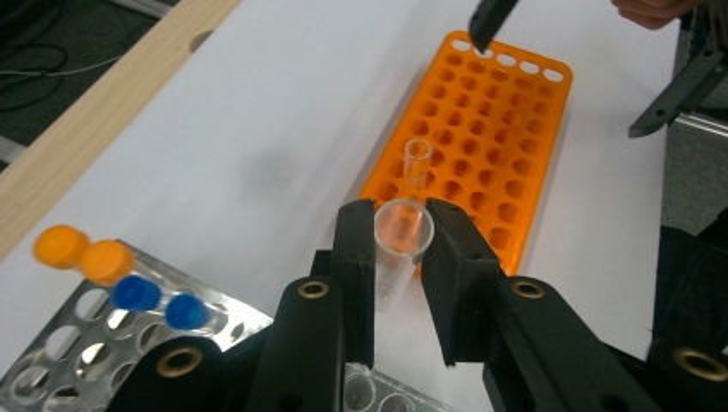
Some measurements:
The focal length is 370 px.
Q1. How wide do my fingers need to spread to hold the orange cap at (62, 242)? No need to be exact.
A1. roughly 21 millimetres

Q2. Depth estimate for the orange cap at (62, 242), please. No need to be exact.
A2. roughly 181 millimetres

Q3. Could you work out the distance between the orange cap at (62, 242) and the orange rack at (486, 107)? No need to be exact.
A3. roughly 313 millimetres

